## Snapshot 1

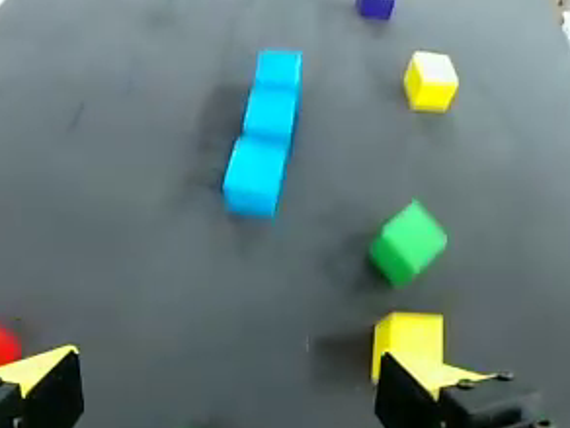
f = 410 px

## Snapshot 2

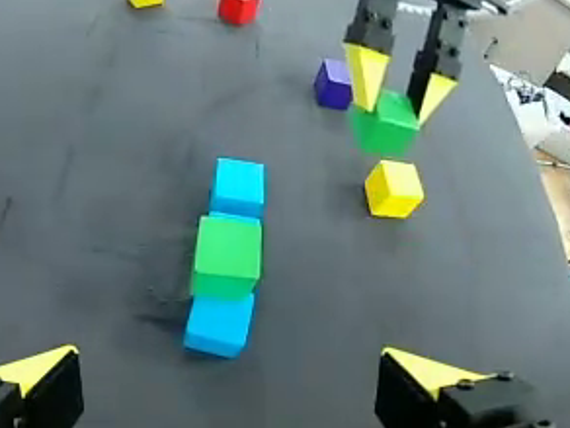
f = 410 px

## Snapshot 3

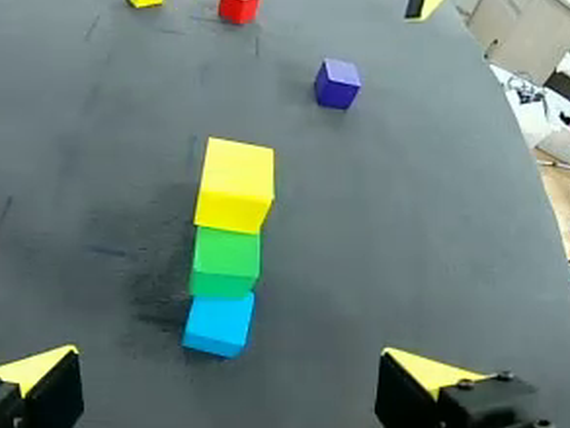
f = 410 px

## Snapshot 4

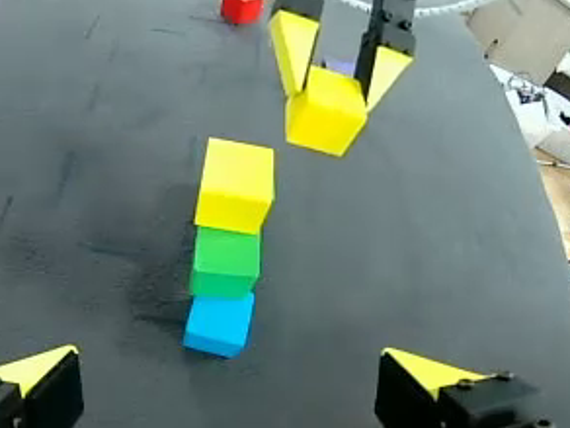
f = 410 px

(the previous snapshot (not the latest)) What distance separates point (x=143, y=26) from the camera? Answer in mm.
352
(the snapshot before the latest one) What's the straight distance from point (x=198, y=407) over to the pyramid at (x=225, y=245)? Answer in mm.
92
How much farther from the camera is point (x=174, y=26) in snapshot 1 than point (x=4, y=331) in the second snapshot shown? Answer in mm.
145
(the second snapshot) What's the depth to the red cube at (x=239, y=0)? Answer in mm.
369
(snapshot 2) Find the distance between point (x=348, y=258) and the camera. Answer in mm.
278
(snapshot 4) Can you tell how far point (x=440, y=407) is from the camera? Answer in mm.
75
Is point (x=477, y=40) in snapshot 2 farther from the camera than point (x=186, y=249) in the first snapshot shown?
Yes
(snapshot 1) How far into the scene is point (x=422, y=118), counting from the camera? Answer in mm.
301
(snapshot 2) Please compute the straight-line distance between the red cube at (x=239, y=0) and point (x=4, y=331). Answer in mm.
354
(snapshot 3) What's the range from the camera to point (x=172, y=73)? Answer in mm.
327
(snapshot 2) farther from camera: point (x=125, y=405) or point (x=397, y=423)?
point (x=125, y=405)
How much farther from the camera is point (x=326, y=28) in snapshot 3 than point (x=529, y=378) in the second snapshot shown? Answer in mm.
163
